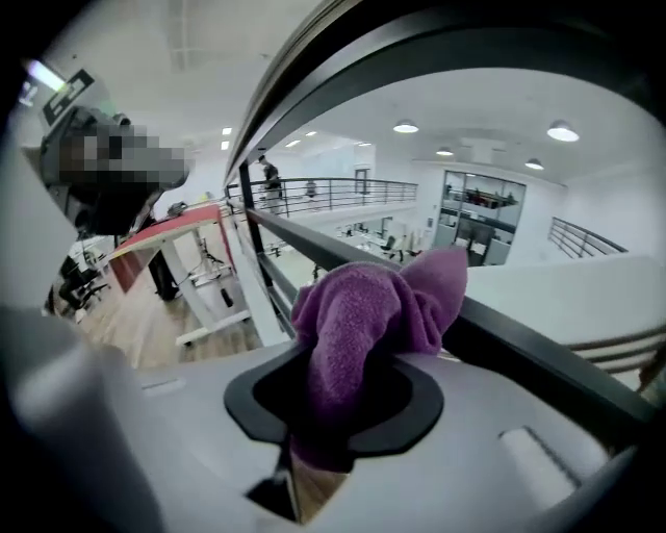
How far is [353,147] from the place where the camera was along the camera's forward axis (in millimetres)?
5024

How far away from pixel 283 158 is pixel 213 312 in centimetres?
879.3

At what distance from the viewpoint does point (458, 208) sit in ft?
18.484

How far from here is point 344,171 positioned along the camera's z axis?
5.694 meters

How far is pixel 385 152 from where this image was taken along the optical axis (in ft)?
15.228

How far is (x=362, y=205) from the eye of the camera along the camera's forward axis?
5061mm

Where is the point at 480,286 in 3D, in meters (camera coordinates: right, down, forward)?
(1.331, 0.215, 1.154)

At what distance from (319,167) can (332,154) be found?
1020 mm

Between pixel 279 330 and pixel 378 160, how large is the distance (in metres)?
5.722

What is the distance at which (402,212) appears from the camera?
19.986ft

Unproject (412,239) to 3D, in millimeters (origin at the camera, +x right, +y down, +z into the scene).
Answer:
(3806, -1214, 7461)

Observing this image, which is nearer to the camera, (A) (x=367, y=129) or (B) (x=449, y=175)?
(A) (x=367, y=129)

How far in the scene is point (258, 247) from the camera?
581 mm

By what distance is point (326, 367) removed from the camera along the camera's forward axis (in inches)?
3.18

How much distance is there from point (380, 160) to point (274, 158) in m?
5.590

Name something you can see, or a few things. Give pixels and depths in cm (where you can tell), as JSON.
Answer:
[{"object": "handrail", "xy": [343, 64]}, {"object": "cloth", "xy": [364, 323], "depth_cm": 8.0}]

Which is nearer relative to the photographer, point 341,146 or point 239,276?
point 239,276

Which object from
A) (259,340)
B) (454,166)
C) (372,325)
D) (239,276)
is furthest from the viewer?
(454,166)
